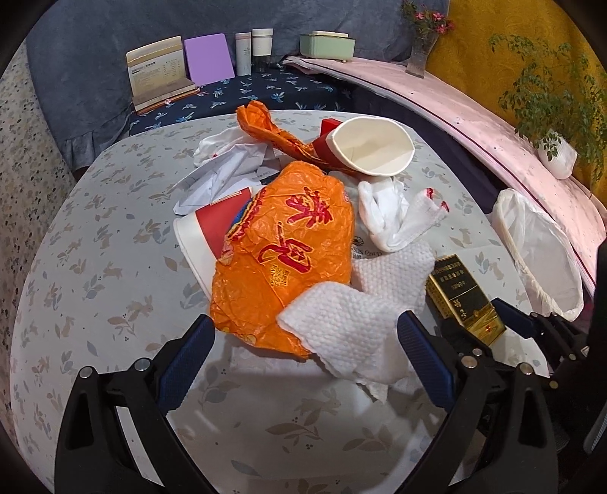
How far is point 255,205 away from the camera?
0.493 ft

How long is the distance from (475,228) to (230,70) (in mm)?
891

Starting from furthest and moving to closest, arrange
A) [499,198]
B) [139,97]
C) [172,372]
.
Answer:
1. [139,97]
2. [499,198]
3. [172,372]

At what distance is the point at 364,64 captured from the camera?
71.3 cm

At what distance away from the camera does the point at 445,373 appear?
6.1 centimetres

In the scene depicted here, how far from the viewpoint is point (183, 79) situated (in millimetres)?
570

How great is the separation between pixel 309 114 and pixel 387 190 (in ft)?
0.910

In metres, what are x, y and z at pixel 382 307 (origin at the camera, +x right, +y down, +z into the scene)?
(0.042, 0.033, 0.119)

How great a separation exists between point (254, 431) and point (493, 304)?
0.210m

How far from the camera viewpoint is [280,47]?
0.694 meters

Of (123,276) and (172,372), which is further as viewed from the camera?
(123,276)

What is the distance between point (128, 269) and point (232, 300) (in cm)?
13.6

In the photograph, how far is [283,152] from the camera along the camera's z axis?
218 mm

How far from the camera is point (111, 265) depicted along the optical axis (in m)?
0.175

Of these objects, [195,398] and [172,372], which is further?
[195,398]

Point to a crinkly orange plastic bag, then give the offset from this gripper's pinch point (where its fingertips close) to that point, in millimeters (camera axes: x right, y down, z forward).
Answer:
(288, 258), offset (-10, -27, 23)

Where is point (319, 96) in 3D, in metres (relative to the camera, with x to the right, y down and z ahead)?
(0.047, -0.472, 0.623)

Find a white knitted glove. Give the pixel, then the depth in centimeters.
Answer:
(398, 216), 18.7 centimeters

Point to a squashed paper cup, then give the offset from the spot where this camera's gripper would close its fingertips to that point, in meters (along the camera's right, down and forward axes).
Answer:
(372,146), offset (0.058, -0.119, 0.048)

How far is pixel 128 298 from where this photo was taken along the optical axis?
159mm
